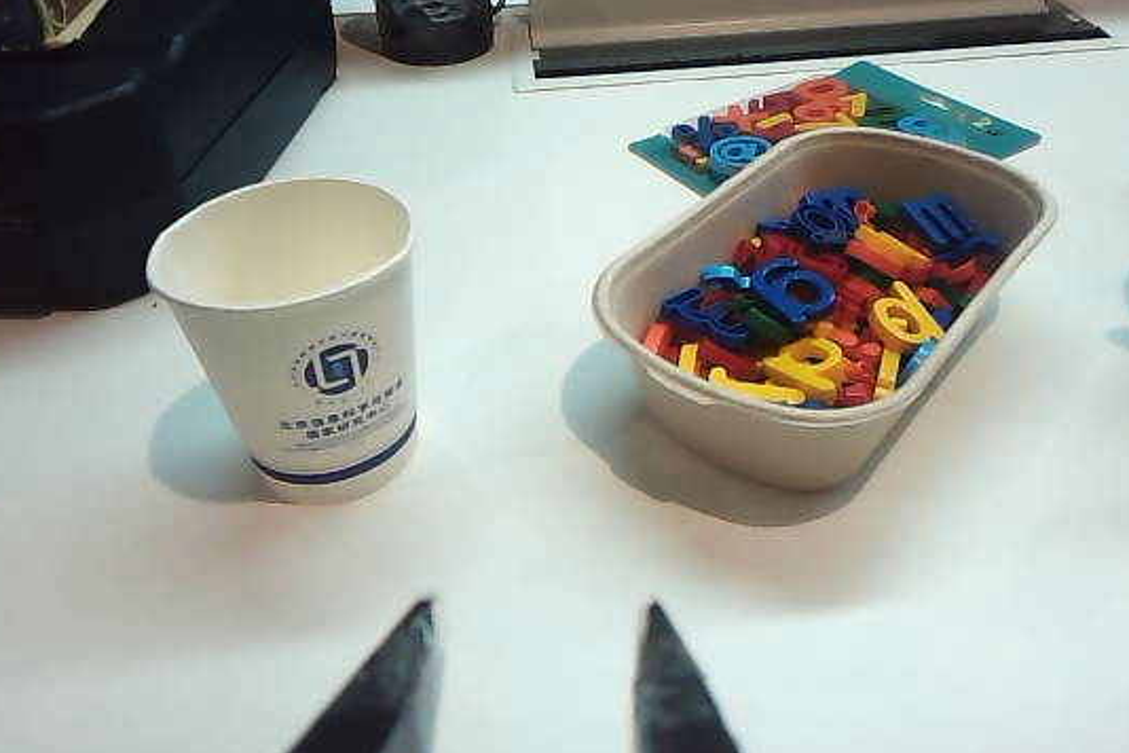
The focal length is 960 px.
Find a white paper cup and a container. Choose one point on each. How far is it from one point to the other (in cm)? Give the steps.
White paper cup: at (282, 276), depth ≈ 31.7 cm
Container: at (779, 445), depth ≈ 28.4 cm
Gap in the image plane ≈ 16.6 cm
Depth gap = 31.7 − 28.4 = 3.3 cm
Distance = √(gap in the image plane² + depth gap²) = √(16.6² + 3.3²) = 16.9 cm
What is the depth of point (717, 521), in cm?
29.9
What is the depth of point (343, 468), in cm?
30.1
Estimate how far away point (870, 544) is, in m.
0.29
